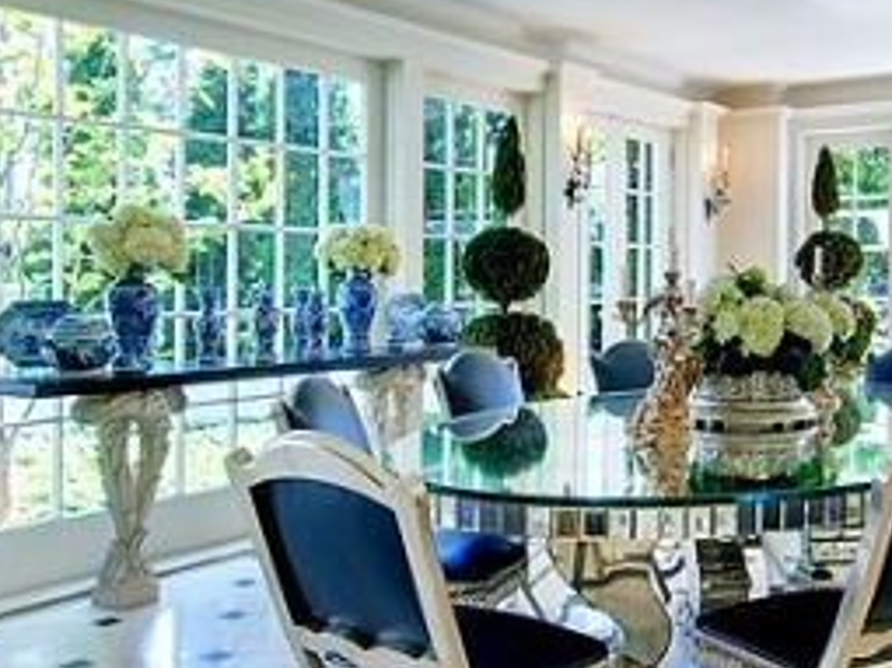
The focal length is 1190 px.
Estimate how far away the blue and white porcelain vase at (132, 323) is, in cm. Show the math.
Opposite edges: (135, 266), (135, 368)
Real size: about 35.7 cm
Size in pixels = 368 - 266 = 102 px
Depth = focal length * real size / size in pixels = 1190 * 35.7 / 102 = 416.5 cm
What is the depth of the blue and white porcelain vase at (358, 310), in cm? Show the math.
Opposite edges: (359, 269), (357, 351)
Real size: about 36.0 cm
Size in pixels = sqrt((359 - 357)^2 + (351 - 269)^2) = 82 px
Depth = focal length * real size / size in pixels = 1190 * 36.0 / 82 = 522.4 cm
